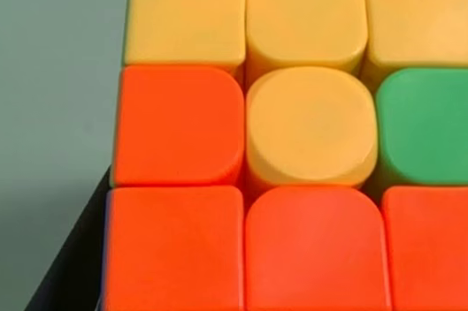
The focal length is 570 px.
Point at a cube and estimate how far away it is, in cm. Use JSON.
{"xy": [314, 132], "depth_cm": 8.5}
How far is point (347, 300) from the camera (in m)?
0.077
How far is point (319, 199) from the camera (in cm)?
8.2
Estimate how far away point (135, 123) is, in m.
0.086
